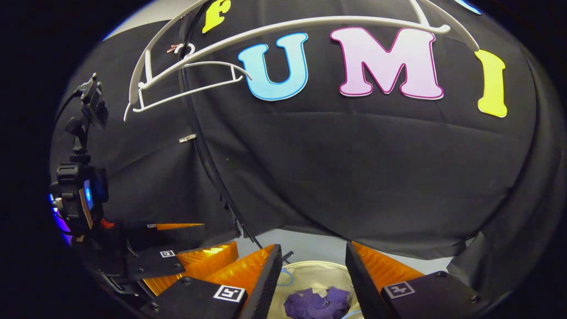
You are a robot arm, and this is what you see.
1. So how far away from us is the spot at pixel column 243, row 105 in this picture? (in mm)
734 mm
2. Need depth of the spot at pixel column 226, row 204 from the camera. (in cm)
104.6 cm
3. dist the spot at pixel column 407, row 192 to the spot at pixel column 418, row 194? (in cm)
4.3 cm
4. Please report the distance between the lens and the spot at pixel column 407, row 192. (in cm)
48.1 cm
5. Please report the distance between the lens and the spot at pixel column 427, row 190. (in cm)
42.9 cm
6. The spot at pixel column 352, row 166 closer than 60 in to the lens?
yes
